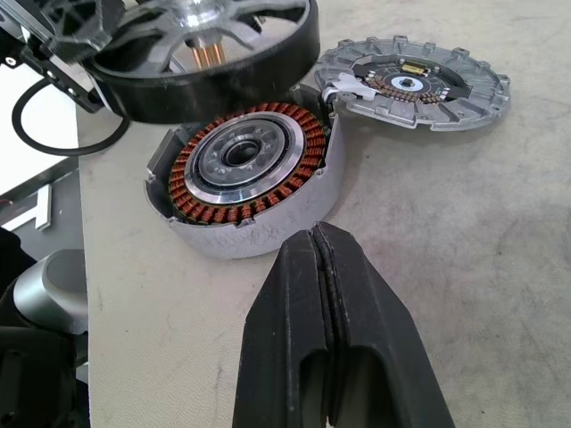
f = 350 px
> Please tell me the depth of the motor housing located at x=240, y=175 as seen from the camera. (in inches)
5.3
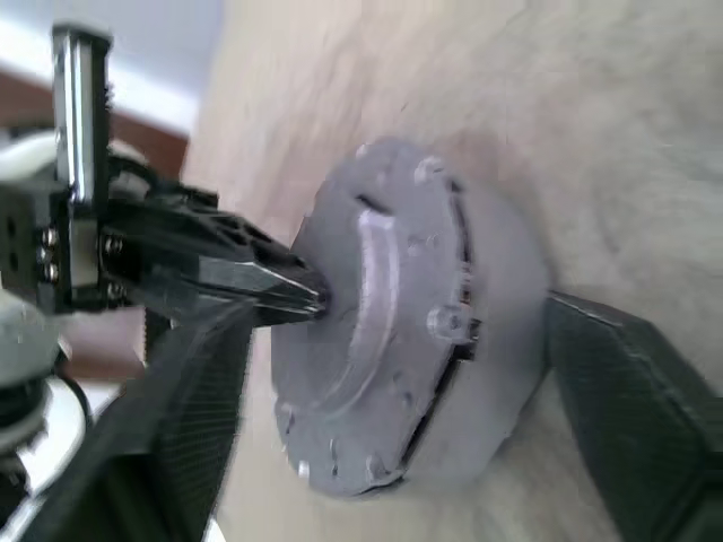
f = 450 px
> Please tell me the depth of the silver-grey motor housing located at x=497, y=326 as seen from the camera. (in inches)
3.6
